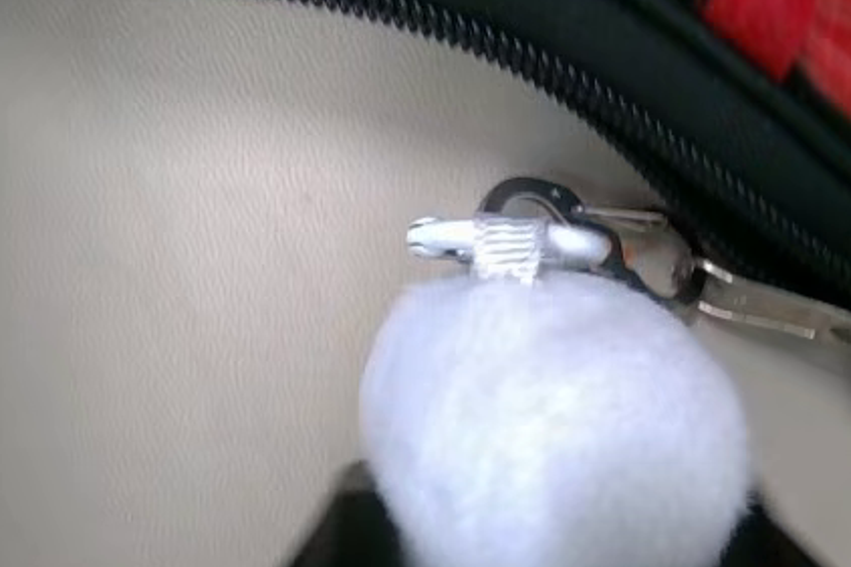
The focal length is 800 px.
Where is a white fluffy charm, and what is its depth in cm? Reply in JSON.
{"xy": [557, 432], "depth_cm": 6.6}
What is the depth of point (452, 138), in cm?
10.4
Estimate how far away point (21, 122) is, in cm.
10.2
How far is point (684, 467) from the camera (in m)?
0.070
